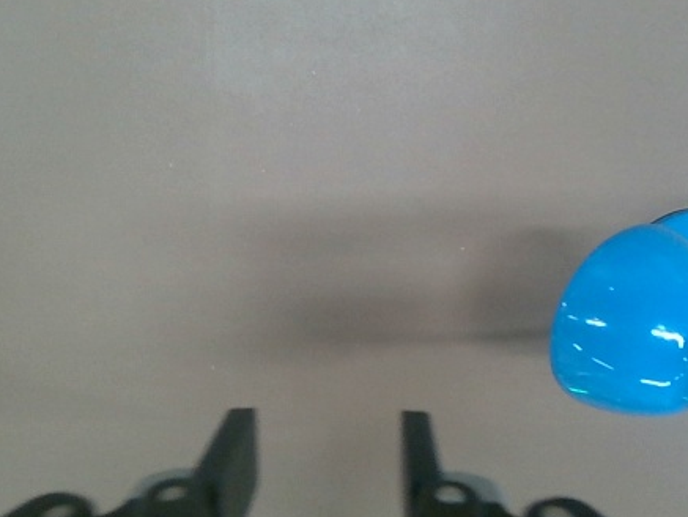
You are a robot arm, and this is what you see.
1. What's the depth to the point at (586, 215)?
0.536m.
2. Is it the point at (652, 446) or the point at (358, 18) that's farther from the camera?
The point at (652, 446).
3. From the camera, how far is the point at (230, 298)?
0.565m.
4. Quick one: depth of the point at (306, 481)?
0.609m.
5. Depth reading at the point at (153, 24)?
0.507m.
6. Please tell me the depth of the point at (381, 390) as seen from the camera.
0.583m.
